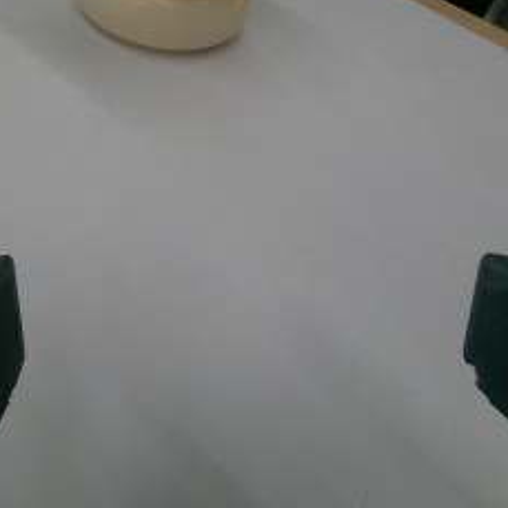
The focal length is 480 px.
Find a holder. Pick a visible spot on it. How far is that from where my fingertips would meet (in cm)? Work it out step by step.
Where the fingertips would meet: at (237, 269), depth ≈ 11.2 cm
Holder: at (165, 9), depth ≈ 24.2 cm
Forward = object depth - fingertip depth = 24.2 - 11.2 = 13.0 cm
Right of the fingertips ≈ -2.6 cm
Down from the fingertips ≈ -12.3 cm
Total distance = √(forward² + right² + down²) = √(13.0² + (-2.6)² + (-12.3)²) = 18.1 cm
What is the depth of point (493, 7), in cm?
138.0
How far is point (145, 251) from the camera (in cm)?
17.7
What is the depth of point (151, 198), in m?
0.195
